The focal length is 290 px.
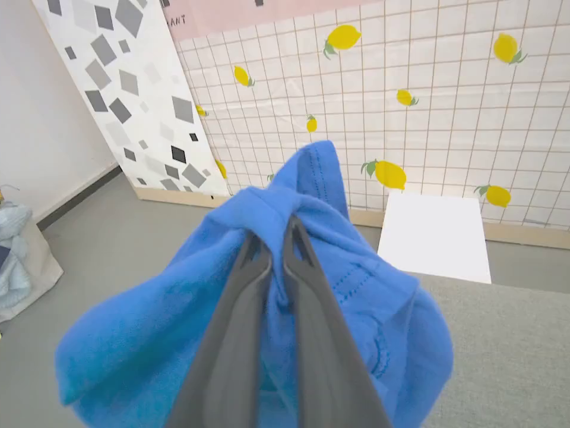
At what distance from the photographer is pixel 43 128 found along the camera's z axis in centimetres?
129.5

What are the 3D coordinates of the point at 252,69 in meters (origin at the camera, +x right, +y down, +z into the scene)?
(-0.087, -0.390, 0.756)

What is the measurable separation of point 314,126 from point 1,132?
54.59 inches

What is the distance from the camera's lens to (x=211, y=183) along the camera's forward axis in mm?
1123

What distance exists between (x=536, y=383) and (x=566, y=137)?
0.60 meters

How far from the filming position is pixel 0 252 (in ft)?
2.60

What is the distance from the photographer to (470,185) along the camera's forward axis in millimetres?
759

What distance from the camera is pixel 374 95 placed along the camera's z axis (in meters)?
0.70

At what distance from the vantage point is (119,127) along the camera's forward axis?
1.10m

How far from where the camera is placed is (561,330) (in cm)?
29.2

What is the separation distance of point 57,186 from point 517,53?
6.065ft

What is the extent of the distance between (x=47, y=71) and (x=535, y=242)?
2.02 metres

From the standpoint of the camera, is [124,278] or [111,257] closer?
[124,278]

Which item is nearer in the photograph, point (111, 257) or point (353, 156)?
point (353, 156)

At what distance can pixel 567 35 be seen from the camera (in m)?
0.51

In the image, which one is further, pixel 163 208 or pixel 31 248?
pixel 163 208

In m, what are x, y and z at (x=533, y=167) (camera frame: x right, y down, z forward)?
(0.569, -0.107, 0.677)

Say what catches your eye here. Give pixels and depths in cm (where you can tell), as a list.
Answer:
- white box (436,238): 70.2 cm
- garment (142,344)
